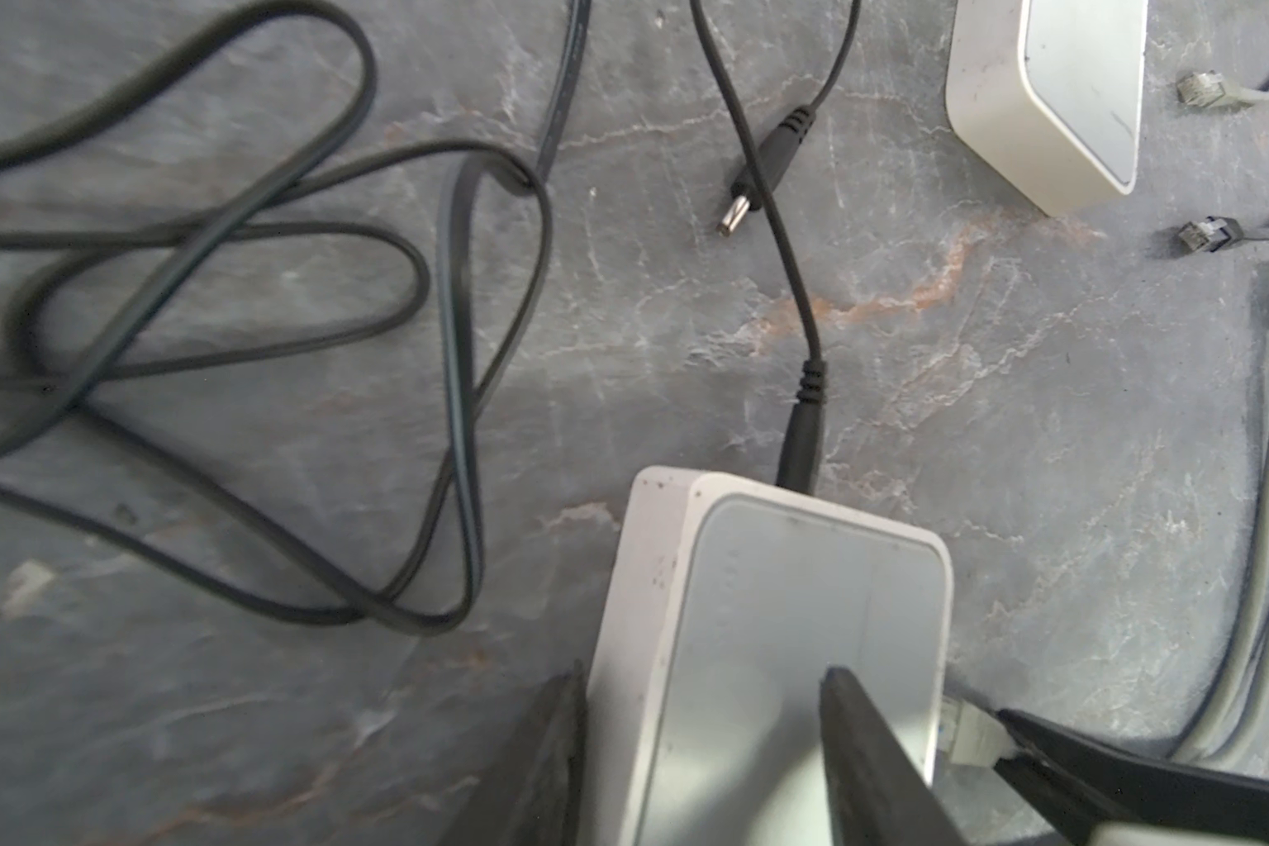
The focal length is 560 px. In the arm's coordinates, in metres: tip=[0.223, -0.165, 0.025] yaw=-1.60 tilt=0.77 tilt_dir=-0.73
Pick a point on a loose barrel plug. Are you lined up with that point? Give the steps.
Loose barrel plug: at (772, 164)
Going straight down, the gripper lands at: (685, 713)
Error right in the picture ≈ 0.025 m
Error up in the picture ≈ 0.099 m
Picture right, in the arm's axes = (cos(yaw), sin(yaw)) = (cos(-1.60), sin(-1.60)) = (-0.029, -1.000)
Picture up, in the arm's axes = (-sin(yaw), cos(yaw)) = (1.000, -0.029)
Move = error right × picture right + error up × picture up = 0.025 × (-0.029, -1.000) + 0.099 × (1.000, -0.029) = (0.098, -0.028) m
Goal = tip + move = (0.223, -0.165) + (0.098, -0.028) = (0.321, -0.193) m
Length of the move = √(0.098² + (-0.028)²) = 0.102 m
Lined up (within 0.02 m)? 0.102 ≥ 0.02, so no
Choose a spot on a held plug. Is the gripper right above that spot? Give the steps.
Held plug: at (971, 737)
Going straight down, the gripper lands at: (685, 713)
Error right in the picture ≈ 0.085 m
Error up in the picture ≈ -0.026 m
Picture right, in the arm's axes = (cos(yaw), sin(yaw)) = (cos(-1.60), sin(-1.60)) = (-0.029, -1.000)
Picture up, in the arm's axes = (-sin(yaw), cos(yaw)) = (1.000, -0.029)
Move = error right × picture right + error up × picture up = 0.085 × (-0.029, -1.000) + (-0.026) × (1.000, -0.029) = (-0.028, -0.084) m
Goal = tip + move = (0.223, -0.165) + (-0.028, -0.084) = (0.195, -0.249) m
Length of the move = √((-0.028)² + (-0.084)²) = 0.089 m
Lined up (within 0.02 m)? 0.089 ≥ 0.02, so no
